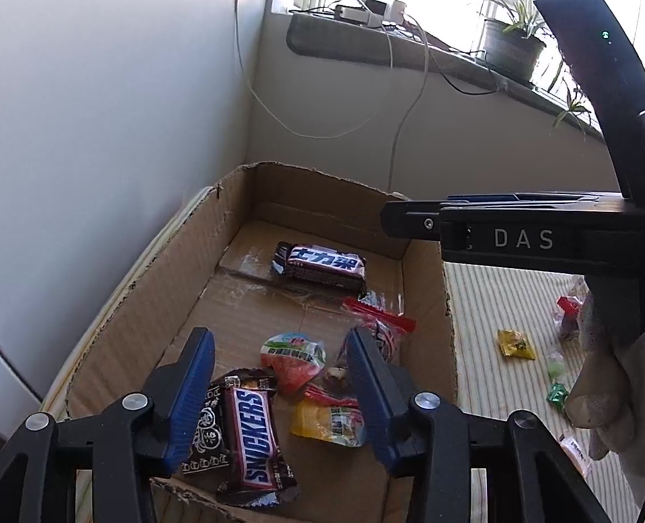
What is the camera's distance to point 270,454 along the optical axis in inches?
5.91

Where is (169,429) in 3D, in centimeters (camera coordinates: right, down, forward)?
(-3.4, 4.0, 6.8)

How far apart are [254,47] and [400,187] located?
400 mm

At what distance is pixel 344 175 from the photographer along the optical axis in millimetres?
693

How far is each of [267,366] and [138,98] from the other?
22.5 centimetres

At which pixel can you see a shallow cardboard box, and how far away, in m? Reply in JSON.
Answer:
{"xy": [154, 301], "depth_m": 0.179}

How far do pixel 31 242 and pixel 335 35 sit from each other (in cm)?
58.5

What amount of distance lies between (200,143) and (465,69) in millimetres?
499

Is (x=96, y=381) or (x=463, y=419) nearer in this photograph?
(x=463, y=419)

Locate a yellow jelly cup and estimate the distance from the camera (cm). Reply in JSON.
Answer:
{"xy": [330, 426], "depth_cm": 16.7}

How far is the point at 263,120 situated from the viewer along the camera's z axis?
2.087ft

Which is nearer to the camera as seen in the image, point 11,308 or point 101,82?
point 11,308

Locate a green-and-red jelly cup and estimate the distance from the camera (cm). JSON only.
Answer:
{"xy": [294, 358], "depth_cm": 20.1}

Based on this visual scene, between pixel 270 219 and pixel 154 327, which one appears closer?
pixel 154 327

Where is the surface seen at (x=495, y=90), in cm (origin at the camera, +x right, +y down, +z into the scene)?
(35.0, -32.7, 55.2)

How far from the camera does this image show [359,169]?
682 mm

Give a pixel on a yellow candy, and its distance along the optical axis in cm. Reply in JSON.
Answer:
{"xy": [515, 344], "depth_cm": 27.0}

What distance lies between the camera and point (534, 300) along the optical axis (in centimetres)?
33.8

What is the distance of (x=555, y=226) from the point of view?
0.088 m

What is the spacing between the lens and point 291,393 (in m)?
0.187

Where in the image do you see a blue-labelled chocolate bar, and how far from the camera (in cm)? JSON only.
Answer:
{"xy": [323, 265], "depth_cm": 25.9}

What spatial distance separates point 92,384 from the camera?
0.413 ft

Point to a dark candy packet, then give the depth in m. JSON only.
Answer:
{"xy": [207, 440], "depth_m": 0.148}
